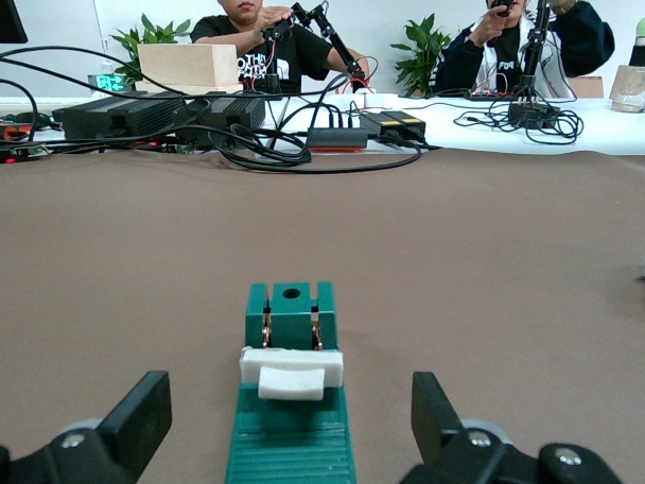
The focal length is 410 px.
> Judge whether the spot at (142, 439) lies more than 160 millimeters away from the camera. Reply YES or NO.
NO.
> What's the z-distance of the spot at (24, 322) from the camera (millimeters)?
Approx. 251 millimeters.
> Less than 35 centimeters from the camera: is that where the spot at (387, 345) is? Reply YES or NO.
YES.
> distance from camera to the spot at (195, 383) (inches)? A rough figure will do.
Approx. 8 inches.
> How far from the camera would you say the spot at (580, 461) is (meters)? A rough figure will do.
Approx. 0.09 meters.
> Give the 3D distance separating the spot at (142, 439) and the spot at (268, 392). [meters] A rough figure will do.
Approx. 0.04 meters.
